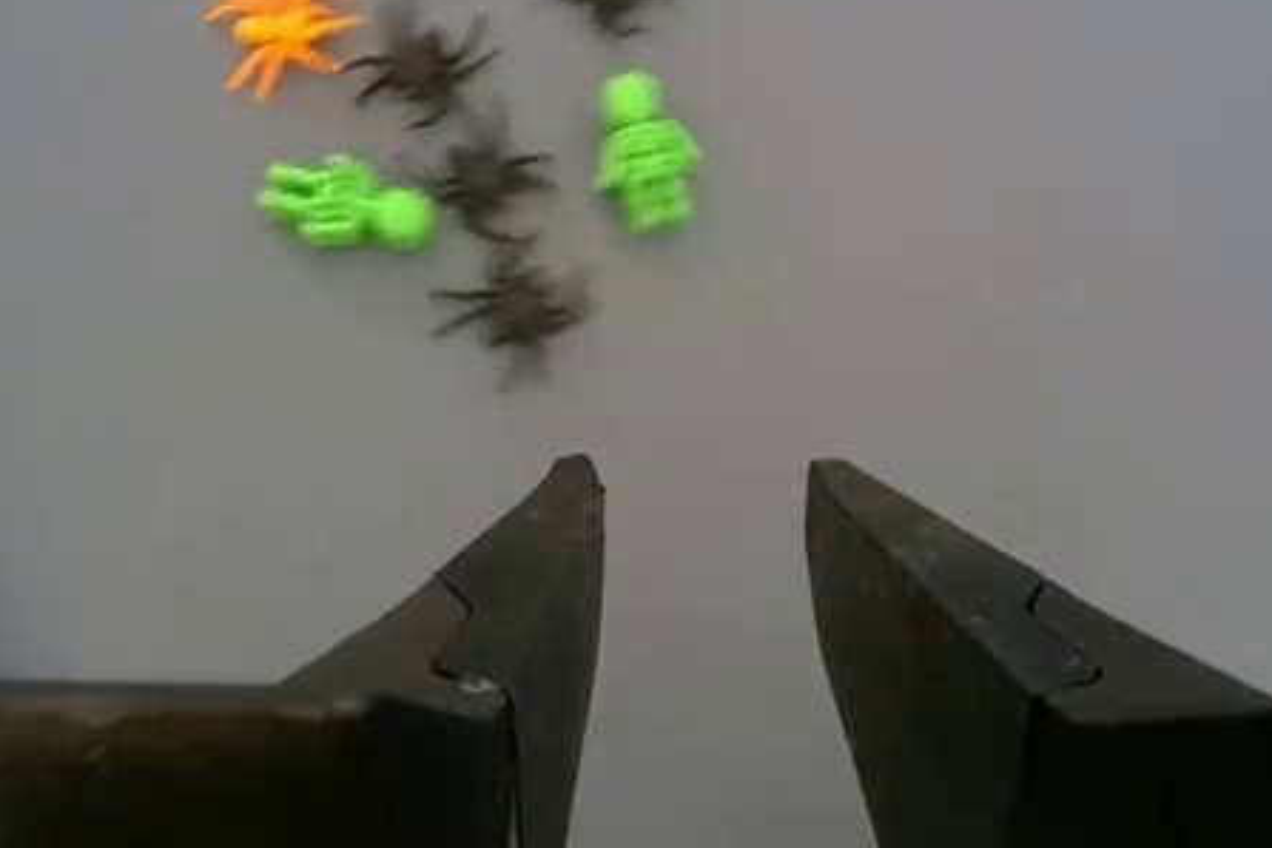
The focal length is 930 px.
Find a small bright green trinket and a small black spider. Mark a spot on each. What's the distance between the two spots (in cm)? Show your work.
Small bright green trinket: pixel (650, 149), depth ~ 19.7 cm
Small black spider: pixel (530, 305), depth ~ 19.1 cm
Gap in the image plane ~ 4.2 cm
Depth gap = 19.7 - 19.1 = 0.6 cm
Distance = sqrt(gap in the image plane**2 + depth gap**2) = sqrt(4.2**2 + 0.6**2) = 4.2 cm
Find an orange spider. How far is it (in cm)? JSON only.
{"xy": [283, 24], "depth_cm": 19.9}
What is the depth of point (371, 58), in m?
0.200
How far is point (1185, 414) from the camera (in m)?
0.201
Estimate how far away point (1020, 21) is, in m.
0.220
